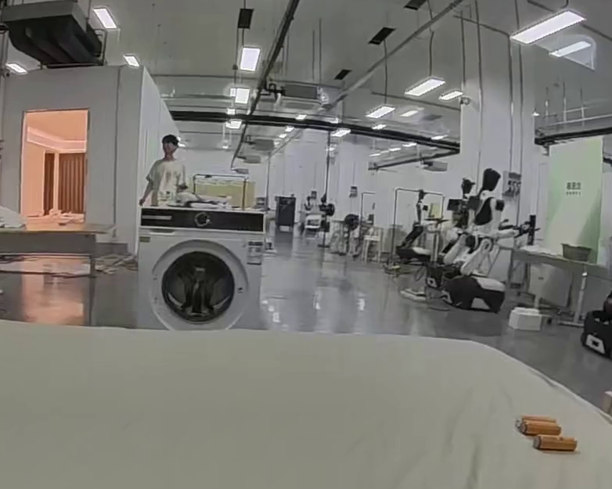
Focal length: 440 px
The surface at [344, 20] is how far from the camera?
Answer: 29 feet from the camera.
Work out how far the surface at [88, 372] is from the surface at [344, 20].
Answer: I'd say 31 feet.
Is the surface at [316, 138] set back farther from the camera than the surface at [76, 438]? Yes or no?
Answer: Yes
